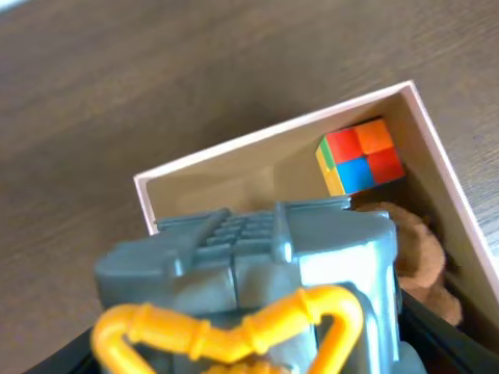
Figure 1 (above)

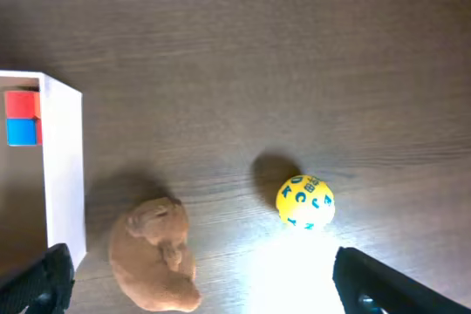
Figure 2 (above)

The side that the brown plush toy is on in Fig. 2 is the left.
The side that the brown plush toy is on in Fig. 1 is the right.
